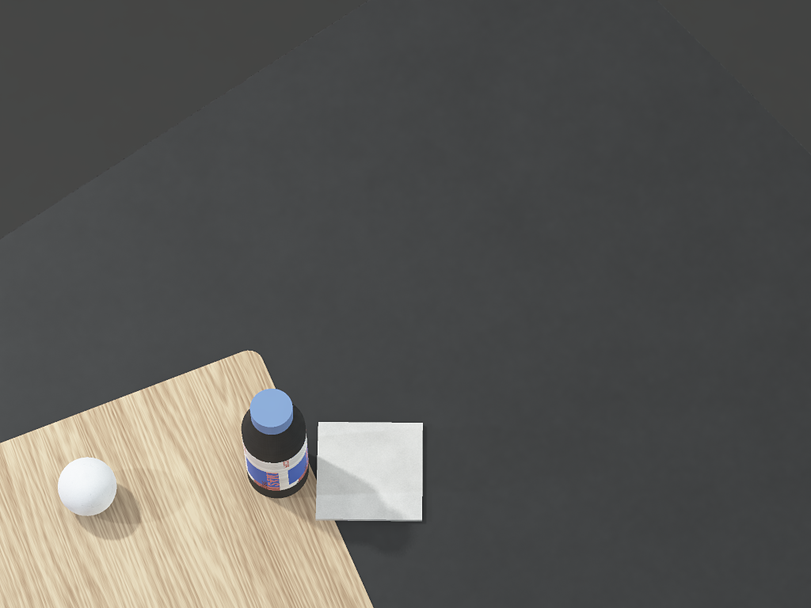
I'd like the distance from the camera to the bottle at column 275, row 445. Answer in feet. 5.7 ft
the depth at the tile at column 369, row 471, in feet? 6.0 ft
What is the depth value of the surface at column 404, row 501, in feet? 5.9 ft
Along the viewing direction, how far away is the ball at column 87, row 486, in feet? 5.8 ft
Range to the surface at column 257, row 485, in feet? 5.9 ft
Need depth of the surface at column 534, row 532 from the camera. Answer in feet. 5.9 ft
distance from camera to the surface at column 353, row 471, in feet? 6.0 ft
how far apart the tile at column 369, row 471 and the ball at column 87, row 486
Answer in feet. 0.7 ft
